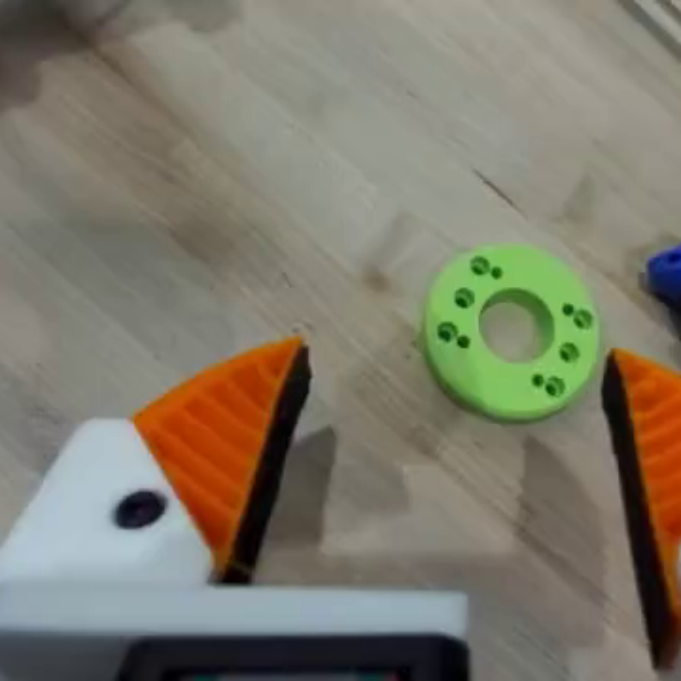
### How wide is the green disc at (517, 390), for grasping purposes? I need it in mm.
87 millimetres.

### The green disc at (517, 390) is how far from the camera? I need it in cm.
32.4 centimetres.

